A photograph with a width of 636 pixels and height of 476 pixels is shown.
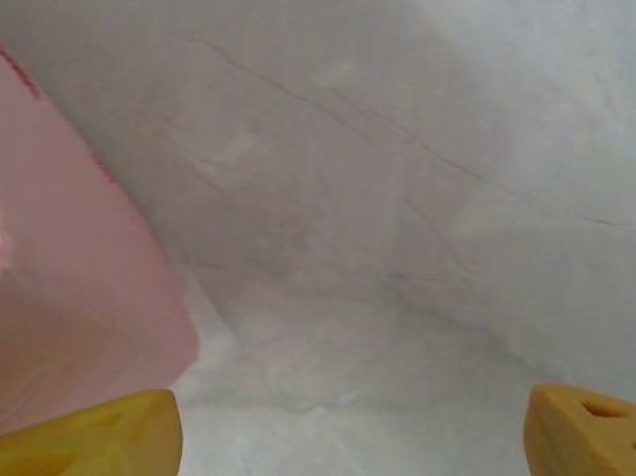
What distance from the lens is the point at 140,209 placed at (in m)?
0.167

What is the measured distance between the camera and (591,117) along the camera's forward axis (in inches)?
5.84

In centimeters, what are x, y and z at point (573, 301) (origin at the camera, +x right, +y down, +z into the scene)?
(6.9, 1.7, 14.4)

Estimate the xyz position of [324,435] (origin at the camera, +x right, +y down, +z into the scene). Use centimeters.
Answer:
(0.2, 5.4, 15.1)

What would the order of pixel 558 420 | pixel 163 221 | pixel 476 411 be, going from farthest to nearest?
pixel 163 221 → pixel 476 411 → pixel 558 420

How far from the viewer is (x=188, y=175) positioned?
16.6 centimetres

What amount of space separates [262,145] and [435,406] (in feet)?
0.293

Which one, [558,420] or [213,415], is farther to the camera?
[213,415]

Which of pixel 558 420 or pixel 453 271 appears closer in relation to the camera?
pixel 558 420

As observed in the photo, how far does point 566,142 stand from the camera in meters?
0.149

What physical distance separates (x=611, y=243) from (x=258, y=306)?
100 mm

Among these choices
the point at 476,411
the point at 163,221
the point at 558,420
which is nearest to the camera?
the point at 558,420

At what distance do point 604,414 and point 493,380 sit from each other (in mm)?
68

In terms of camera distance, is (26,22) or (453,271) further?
(26,22)

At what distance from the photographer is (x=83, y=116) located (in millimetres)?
175

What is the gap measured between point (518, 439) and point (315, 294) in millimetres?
66

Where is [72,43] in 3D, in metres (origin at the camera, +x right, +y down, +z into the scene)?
(-0.081, -0.064, 0.179)

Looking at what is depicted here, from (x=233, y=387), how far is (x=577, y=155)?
117 mm

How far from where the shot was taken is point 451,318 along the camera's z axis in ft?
0.487

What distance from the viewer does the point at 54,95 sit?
17.8 cm

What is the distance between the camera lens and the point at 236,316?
159 mm

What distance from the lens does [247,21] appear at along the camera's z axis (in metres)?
0.169

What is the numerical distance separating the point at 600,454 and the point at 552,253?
0.288 ft
